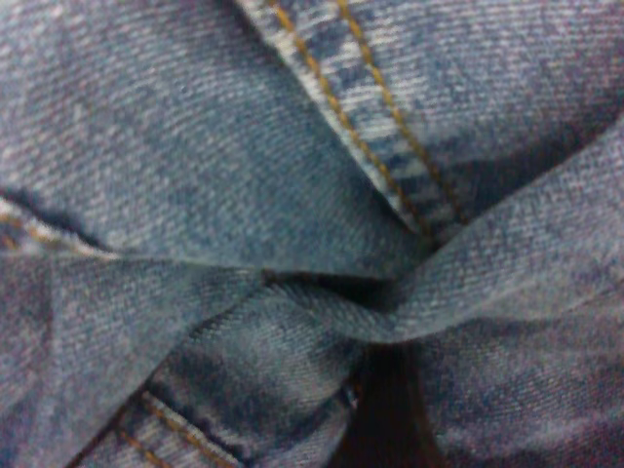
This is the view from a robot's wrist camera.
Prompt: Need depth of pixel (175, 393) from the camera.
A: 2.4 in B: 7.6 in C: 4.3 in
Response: C

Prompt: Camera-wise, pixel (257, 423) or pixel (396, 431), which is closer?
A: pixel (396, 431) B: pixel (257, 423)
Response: A

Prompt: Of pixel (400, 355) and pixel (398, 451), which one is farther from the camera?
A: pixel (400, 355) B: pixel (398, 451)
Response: A

